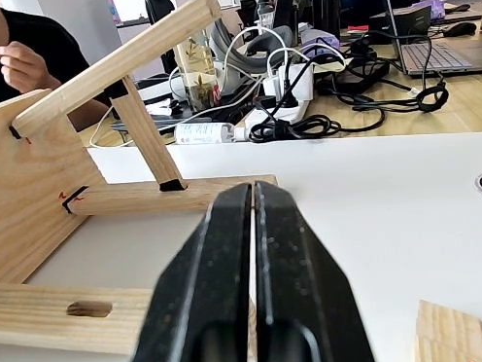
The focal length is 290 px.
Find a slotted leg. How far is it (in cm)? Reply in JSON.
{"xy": [19, 314], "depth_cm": 19.8}
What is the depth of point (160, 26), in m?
0.229
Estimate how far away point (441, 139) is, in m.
0.369
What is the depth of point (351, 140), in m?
0.411
